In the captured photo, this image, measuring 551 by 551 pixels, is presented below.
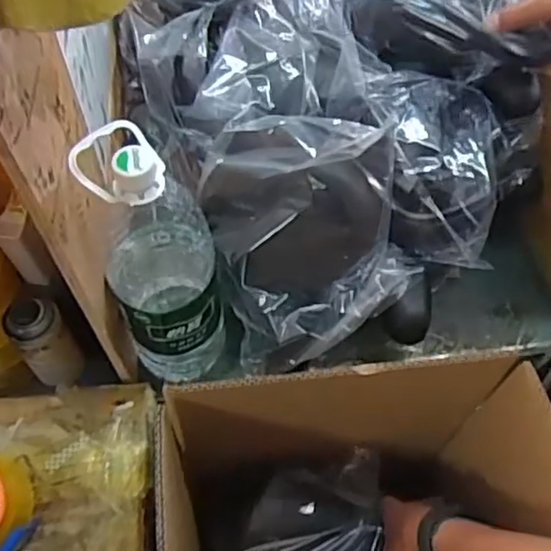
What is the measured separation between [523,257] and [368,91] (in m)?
0.355

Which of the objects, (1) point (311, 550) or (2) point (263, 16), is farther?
(2) point (263, 16)

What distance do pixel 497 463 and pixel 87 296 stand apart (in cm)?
40.8

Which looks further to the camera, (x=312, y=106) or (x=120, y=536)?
(x=312, y=106)

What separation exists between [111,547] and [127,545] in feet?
0.044

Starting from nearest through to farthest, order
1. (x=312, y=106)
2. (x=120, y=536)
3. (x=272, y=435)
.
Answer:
1. (x=120, y=536)
2. (x=272, y=435)
3. (x=312, y=106)

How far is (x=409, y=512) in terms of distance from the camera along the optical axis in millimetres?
599

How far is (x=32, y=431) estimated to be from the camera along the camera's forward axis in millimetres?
570

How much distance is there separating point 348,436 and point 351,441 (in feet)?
0.042

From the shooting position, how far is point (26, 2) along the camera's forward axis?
29.8 centimetres

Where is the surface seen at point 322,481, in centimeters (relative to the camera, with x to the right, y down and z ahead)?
(4.7, 20.9, 63.4)

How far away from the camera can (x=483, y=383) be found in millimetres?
549

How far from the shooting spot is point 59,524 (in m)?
0.549

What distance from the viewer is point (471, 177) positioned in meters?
0.636

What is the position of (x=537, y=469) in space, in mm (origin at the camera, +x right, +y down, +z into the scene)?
(220, 163, 522)

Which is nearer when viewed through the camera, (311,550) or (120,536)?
(120,536)

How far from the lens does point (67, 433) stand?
0.579 meters

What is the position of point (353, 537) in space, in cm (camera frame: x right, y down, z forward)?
(8.0, 26.7, 63.6)

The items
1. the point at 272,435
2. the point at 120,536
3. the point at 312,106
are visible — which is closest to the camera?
the point at 120,536

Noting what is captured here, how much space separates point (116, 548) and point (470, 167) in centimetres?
49.2

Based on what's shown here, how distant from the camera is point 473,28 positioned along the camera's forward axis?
25.37 inches

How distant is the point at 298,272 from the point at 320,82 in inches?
8.91

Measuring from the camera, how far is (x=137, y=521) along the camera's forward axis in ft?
1.805
